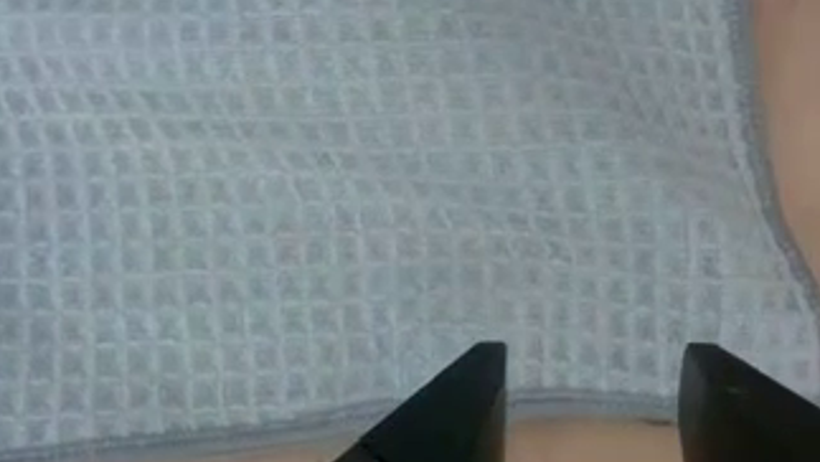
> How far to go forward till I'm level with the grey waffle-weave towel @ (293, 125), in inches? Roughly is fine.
4
